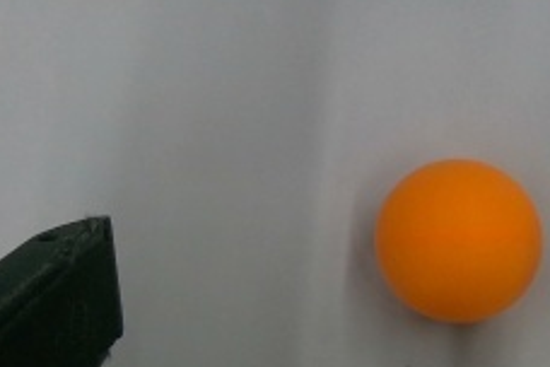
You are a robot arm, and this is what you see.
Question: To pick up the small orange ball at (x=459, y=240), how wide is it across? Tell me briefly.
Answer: Width-wise, the small orange ball at (x=459, y=240) comes in at 3.9 cm.

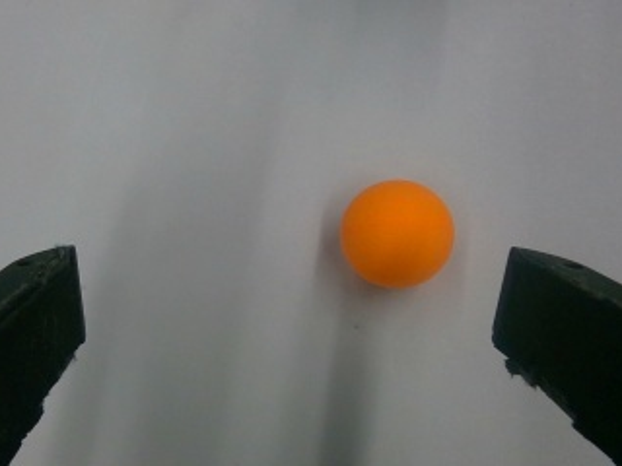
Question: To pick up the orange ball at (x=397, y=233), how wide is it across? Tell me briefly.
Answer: Width-wise, the orange ball at (x=397, y=233) comes in at 3.9 cm.

